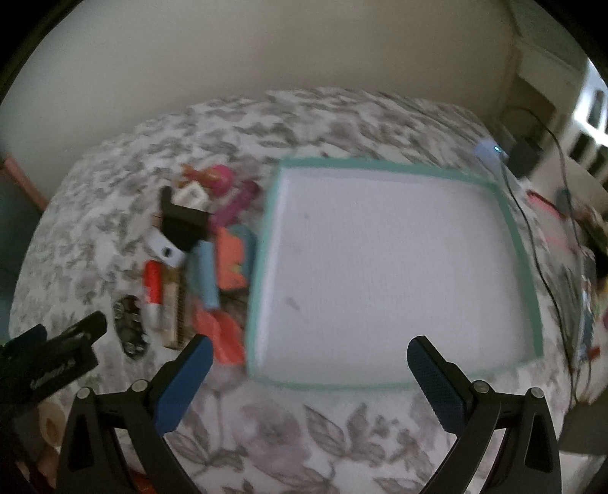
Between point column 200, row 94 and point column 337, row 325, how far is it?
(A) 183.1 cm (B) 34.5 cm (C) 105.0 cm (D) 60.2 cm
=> D
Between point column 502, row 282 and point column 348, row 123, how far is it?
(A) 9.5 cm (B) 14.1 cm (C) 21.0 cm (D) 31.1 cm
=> D
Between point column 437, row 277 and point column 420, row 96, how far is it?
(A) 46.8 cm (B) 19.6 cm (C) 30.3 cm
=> A
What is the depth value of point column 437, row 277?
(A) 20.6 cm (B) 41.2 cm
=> A
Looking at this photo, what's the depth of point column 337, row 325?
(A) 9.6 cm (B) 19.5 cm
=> B
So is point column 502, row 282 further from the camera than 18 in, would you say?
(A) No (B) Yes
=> A
